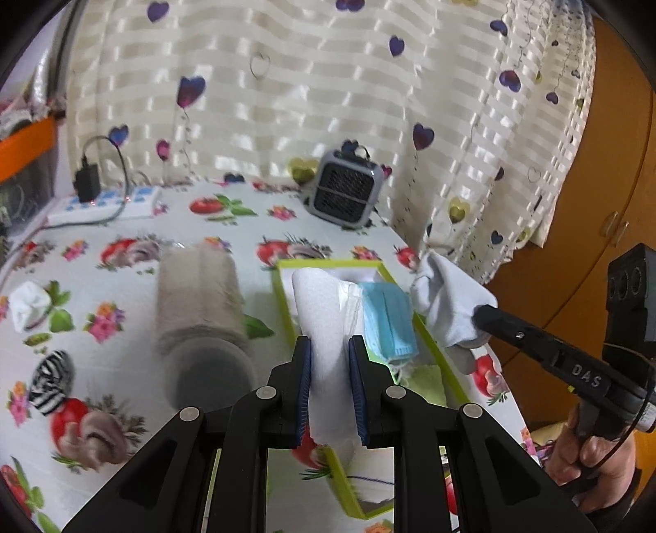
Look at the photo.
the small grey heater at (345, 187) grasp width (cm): 12
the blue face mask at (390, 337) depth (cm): 23
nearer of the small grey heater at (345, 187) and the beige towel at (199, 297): beige towel
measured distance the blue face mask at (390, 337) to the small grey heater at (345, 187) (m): 0.29
